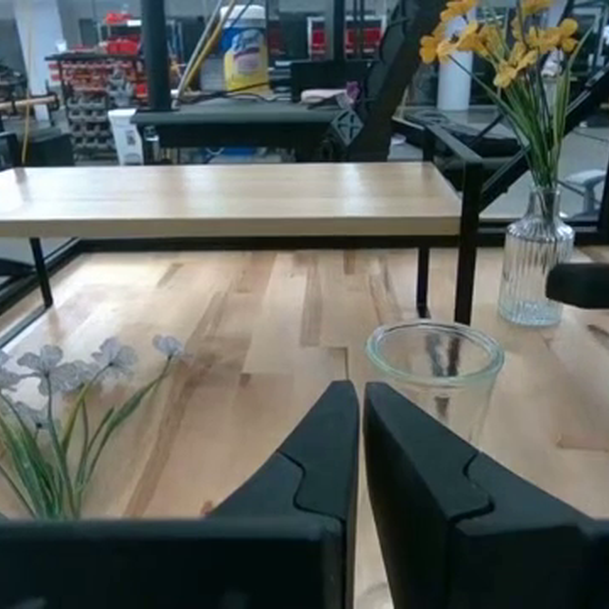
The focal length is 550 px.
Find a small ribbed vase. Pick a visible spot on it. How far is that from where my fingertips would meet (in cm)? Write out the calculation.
Where the fingertips would meet: pixel (361, 405), depth ≈ 11.0 cm
Small ribbed vase: pixel (537, 235), depth ≈ 51.0 cm
Forward = object depth − fingertip depth = 51.0 − 11.0 = 40.0 cm
Right of the fingertips ≈ 20.1 cm
Down from the fingertips ≈ -8.8 cm
Straight-line distance = √(forward² + right² + down²) = √(40.0² + 20.1² + (-8.8)²) = 45.6 cm
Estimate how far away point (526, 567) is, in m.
0.04
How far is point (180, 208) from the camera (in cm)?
49.2
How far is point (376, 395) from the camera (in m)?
0.10
